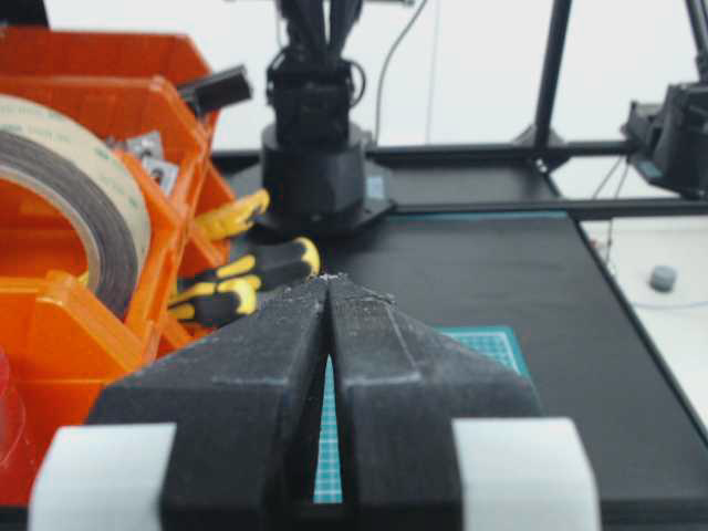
Input: Report the depth value at the spot at pixel (248, 418). Give it in cm. Just the number.
Output: 5.9
Input: Along the viewing direction, how far away is the spot at pixel (631, 507), in cm? Just the number.
Output: 46.2
Input: Find the distance between the spot at pixel (403, 391) and the camera. Give it in cm. Just the number.
Output: 6.1
Input: Out of the spot at pixel (77, 368) and the spot at pixel (445, 90), which one is the farther away?
Output: spot at pixel (445, 90)
Input: Guess how far the spot at pixel (580, 40) is from the lens. Give it in cm. Just the number.
Output: 178.5
Input: The spot at pixel (631, 507) to the spot at pixel (560, 339), how far, in cm? Just the number.
Output: 19.2
